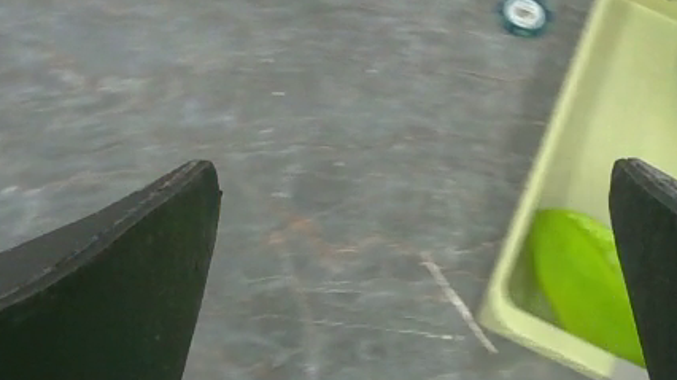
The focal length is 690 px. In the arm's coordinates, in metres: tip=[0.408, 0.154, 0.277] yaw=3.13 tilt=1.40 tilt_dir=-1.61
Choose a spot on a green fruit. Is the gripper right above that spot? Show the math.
Green fruit: pixel (571, 244)
Going straight down, the gripper lands at: (355, 357)
Offset right in the image ≈ 0.112 m
Offset up in the image ≈ 0.052 m
Image right, in the arm's axes = (cos(yaw), sin(yaw)) = (cos(3.13), sin(3.13)) = (-1.000, 0.012)
Image up, in the arm's axes = (-sin(yaw), cos(yaw)) = (-0.012, -1.000)
Move = offset right * image right + offset up * image up = 0.112 * (-1.000, 0.012) + 0.052 * (-0.012, -1.000) = (-0.113, -0.051) m
Goal = tip + move = (0.408, 0.154) + (-0.113, -0.051) = (0.295, 0.103) m
Distance to move = sqrt((-0.113)^2 + (-0.051)^2) = 0.124 m
Lined up (within 0.02 m)? 0.124 >= 0.02, so no
